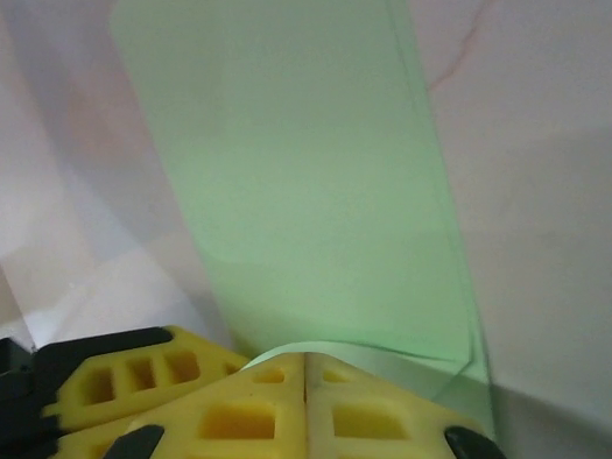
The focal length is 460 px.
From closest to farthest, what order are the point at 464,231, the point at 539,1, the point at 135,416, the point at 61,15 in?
1. the point at 539,1
2. the point at 464,231
3. the point at 135,416
4. the point at 61,15

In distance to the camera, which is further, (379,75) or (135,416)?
(135,416)

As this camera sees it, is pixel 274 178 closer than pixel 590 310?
No

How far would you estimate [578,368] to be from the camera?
0.077 m

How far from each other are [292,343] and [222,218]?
0.043 m

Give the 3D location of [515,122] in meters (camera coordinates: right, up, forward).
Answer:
(0.032, 0.016, 0.069)

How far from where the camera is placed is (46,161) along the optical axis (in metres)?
0.262

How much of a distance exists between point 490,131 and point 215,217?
93mm

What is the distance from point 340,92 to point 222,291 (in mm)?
92

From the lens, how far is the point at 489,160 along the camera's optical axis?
7.4 cm

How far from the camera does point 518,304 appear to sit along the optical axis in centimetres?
8.0

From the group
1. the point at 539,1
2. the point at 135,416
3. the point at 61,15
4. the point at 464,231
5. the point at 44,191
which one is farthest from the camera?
the point at 44,191

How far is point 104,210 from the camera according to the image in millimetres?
219

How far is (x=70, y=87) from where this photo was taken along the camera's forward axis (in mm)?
193

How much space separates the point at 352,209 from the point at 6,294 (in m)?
0.713

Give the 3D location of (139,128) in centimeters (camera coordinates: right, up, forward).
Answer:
(-5.9, 3.6, 15.9)

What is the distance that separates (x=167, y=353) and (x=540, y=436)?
0.340 ft

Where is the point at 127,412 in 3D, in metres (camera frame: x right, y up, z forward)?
(-0.049, -0.051, 0.127)

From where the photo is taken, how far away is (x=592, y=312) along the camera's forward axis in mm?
71

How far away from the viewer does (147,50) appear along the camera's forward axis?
0.136 m

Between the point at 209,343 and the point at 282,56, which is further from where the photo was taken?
the point at 209,343

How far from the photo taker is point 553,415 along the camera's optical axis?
8.3 centimetres
